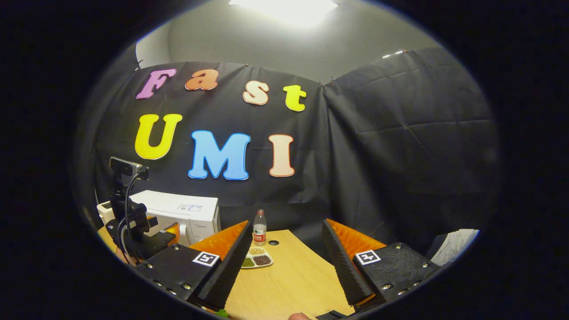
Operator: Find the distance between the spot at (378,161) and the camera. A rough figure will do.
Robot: about 70 cm
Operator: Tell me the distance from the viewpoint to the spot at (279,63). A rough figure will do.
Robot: about 123 cm
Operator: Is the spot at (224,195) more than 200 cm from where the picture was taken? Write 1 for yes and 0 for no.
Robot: 0
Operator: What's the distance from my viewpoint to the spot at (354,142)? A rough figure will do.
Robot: about 86 cm
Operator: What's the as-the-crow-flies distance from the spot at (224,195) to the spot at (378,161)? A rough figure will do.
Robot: about 90 cm
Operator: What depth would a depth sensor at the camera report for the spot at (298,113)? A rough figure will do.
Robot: about 100 cm
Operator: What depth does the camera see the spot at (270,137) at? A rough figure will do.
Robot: about 88 cm
